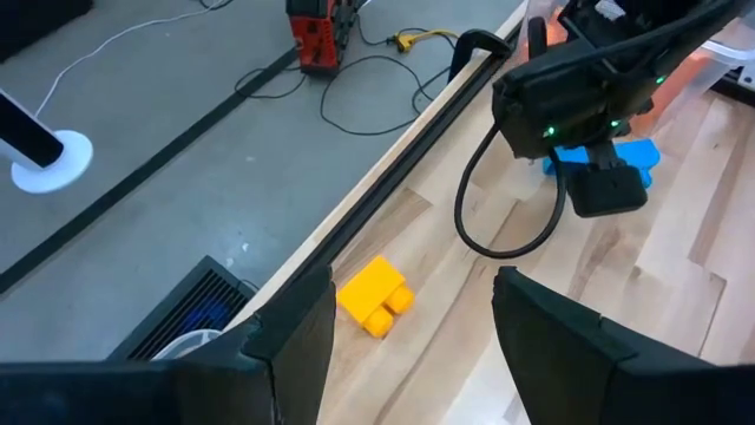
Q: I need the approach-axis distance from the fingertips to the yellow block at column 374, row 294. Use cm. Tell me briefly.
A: About 23.5 centimetres along the axis.
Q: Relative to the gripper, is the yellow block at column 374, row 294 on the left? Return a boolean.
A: true
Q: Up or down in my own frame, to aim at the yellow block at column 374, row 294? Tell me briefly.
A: It has to go down to point at the yellow block at column 374, row 294.
